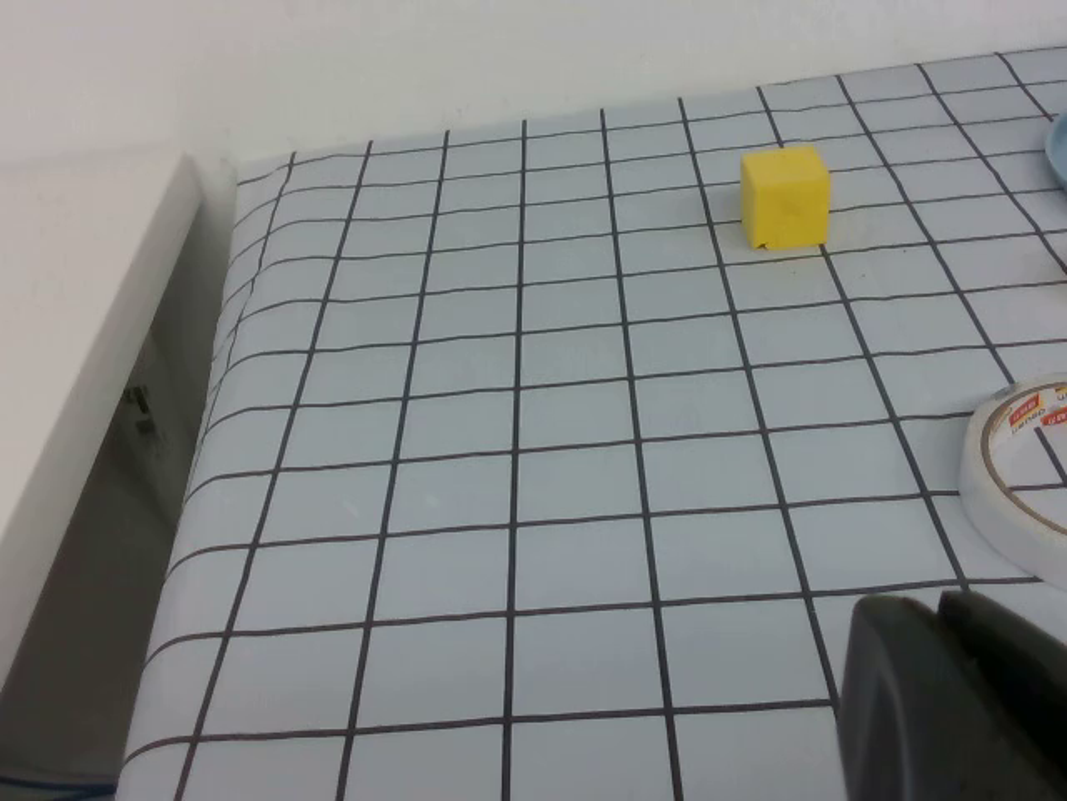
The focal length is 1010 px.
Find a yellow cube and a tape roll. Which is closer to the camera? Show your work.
Yellow cube: pixel (786, 197), depth ≈ 47.0 cm
Tape roll: pixel (1021, 474), depth ≈ 35.2 cm
Comparison: 35.2 < 47.0
Answer: tape roll
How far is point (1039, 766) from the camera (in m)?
0.079
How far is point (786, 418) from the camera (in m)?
0.392
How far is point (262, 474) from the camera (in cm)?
40.3
